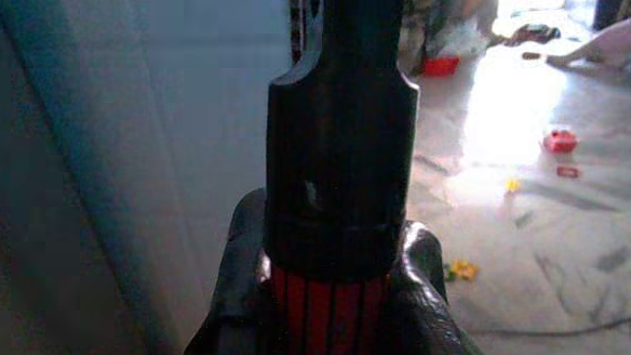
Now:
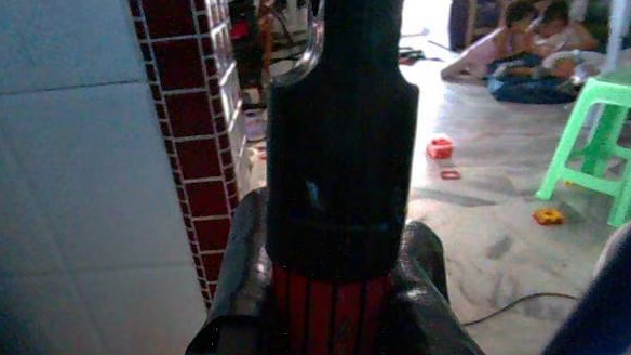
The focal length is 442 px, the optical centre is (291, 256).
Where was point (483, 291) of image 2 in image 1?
[585, 303]
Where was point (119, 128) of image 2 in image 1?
[255, 86]
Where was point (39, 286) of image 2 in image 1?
[156, 225]
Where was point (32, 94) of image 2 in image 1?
[182, 46]
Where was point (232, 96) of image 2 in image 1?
hidden
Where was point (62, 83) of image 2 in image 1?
[210, 38]
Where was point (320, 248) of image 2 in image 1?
on the gripper
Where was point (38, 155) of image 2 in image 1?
[177, 104]
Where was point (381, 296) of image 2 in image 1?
on the gripper
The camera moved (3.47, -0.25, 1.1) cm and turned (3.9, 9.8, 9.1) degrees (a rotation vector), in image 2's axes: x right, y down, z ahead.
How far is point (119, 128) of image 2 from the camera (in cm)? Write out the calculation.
Same point in image 1: (255, 86)
Lens distortion: small
Without the rotation = (255, 86) rotated by (-3.9, -9.8, -9.1) degrees = (154, 128)
Shift in x = 154 - 119 = 35 px
Pixels from centre = 154 - 291 = -137 px
Depth = (focal length * move right - pixels from centre * move ahead) / shift = (442 * 3.47 - (-137) * 1.1) / 35 = (1533.74 - (-150.7)) / 35 = 1684.44 / 35 = 48.1 cm
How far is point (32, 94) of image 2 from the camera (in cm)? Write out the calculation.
Same point in image 1: (182, 46)
Lens distortion: small
Without the rotation = (182, 46) rotated by (-3.9, -9.8, -9.1) degrees = (71, 96)
Shift in x = 71 - 32 = 39 px
Pixels from centre = 71 - 291 = -220 px
Depth = (focal length * move right - pixels from centre * move ahead) / shift = (442 * 3.47 - (-220) * 1.1) / 39 = (1533.74 - (-242)) / 39 = 1775.74 / 39 = 45.5 cm
